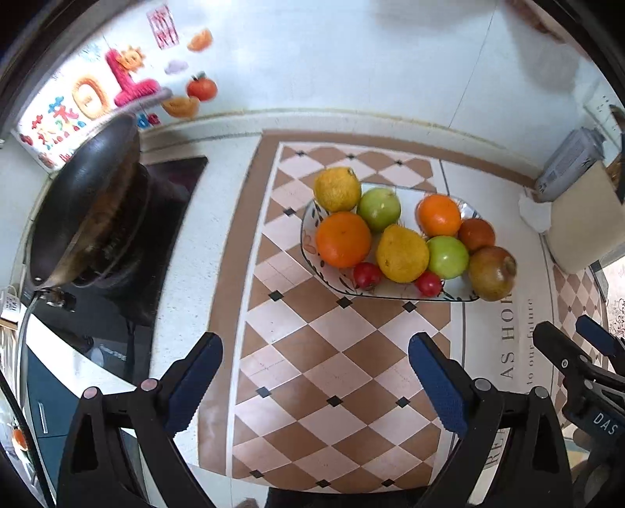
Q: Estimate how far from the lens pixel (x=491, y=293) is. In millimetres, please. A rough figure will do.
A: 214
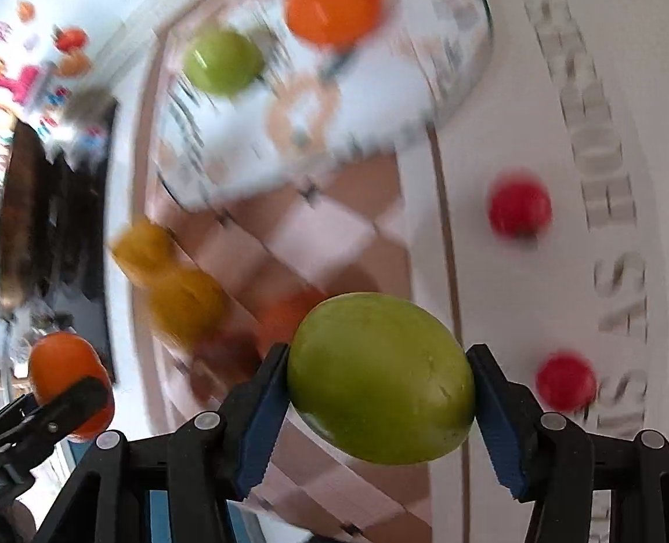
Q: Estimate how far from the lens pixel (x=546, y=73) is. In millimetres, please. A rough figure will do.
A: 148
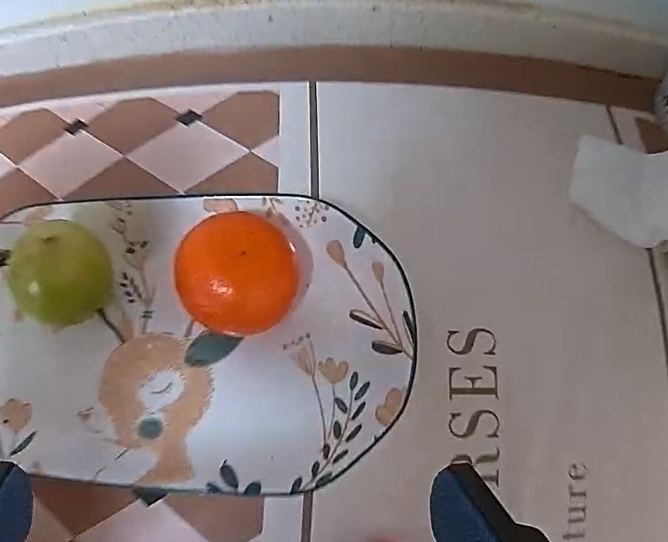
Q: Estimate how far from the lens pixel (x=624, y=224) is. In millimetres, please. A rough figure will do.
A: 327
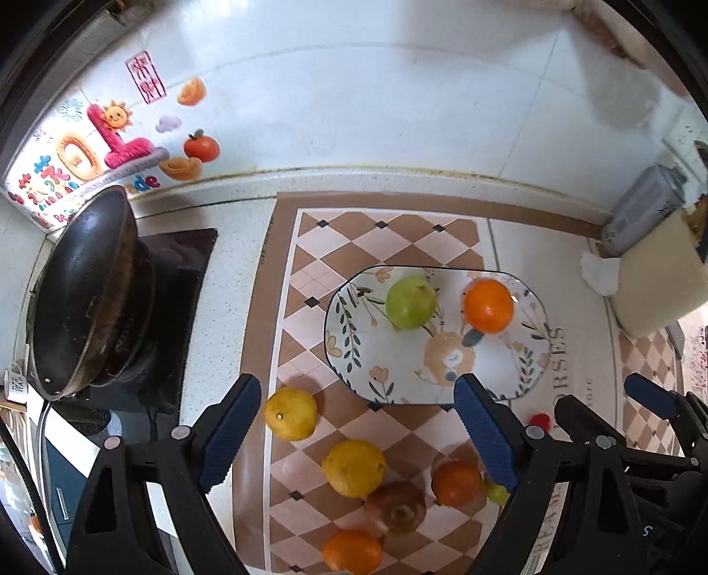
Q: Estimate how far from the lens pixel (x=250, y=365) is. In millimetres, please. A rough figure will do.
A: 307
